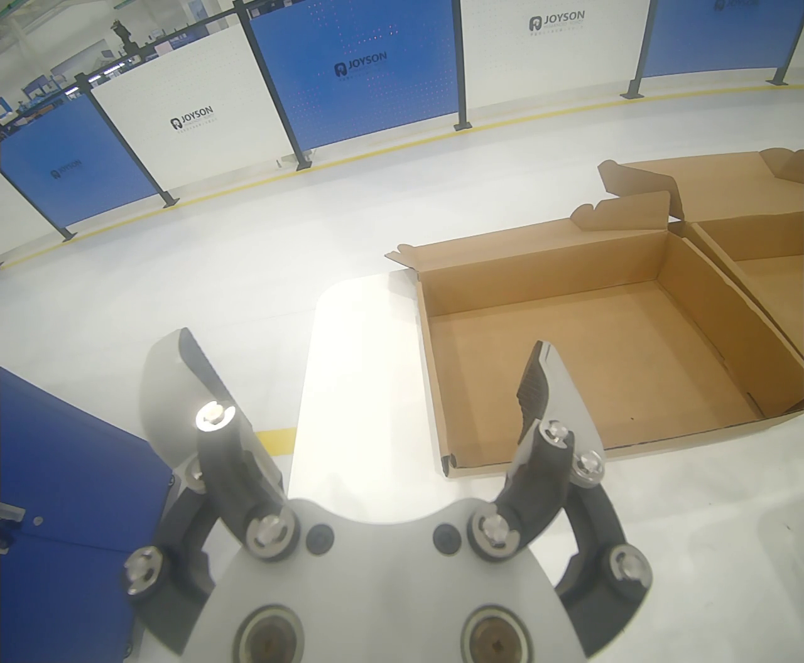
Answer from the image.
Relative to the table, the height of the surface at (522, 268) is 4.9 cm.
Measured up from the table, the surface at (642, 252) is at 4.3 cm.
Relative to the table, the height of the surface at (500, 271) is 5.0 cm.
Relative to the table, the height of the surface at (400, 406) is 0.0 cm.
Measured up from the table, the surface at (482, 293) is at 2.6 cm.
